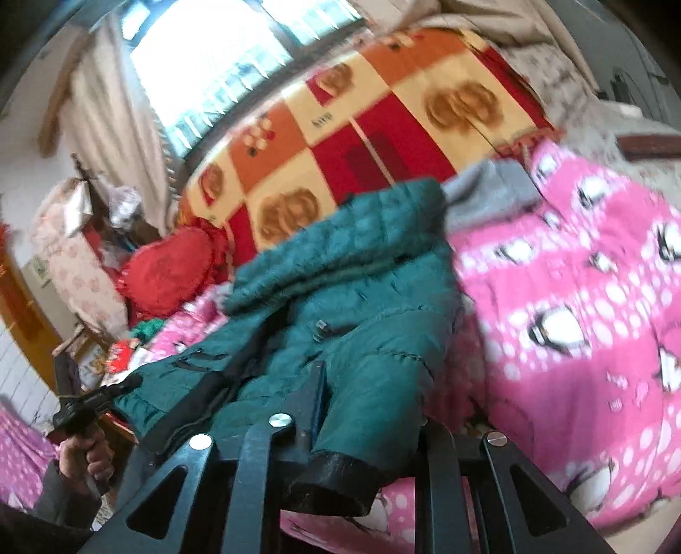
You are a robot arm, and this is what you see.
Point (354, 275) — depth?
36.0 cm
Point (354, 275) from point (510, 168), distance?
34.0 cm
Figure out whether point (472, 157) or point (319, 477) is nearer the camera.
point (319, 477)
